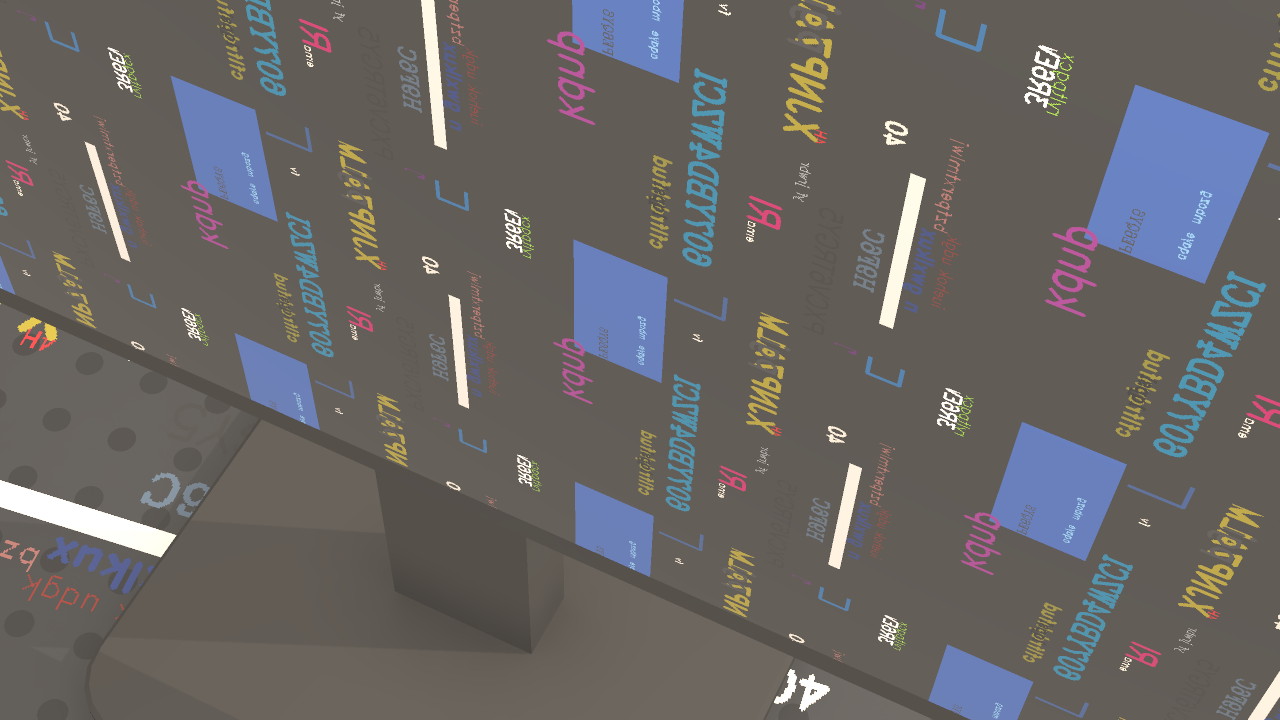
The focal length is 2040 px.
Query: Which is nearer to us in this shot, the surface at (198, 605) or the surface at (110, 99)?
Result: the surface at (110, 99)
Query: Please determine whether the surface at (787, 141) is closer to the camera than the surface at (557, 682).
Result: yep
Query: The surface at (188, 638) — depth?
Result: about 71.4 centimetres
